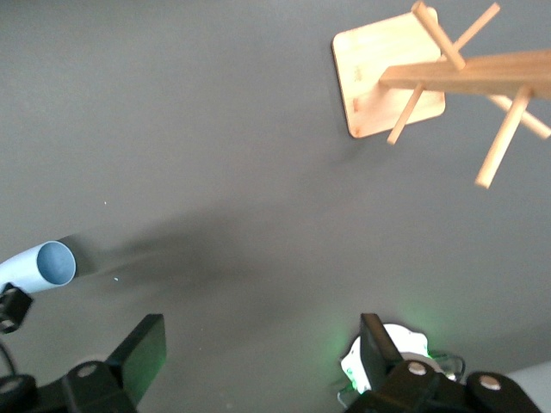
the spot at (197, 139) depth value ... 0.55 m.
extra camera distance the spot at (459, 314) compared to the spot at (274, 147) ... 0.15 m.
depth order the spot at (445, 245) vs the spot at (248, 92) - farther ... The spot at (445, 245).
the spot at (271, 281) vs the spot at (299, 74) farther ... The spot at (271, 281).
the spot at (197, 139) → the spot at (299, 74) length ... 0.19 m.
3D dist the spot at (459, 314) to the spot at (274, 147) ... 0.54 m.
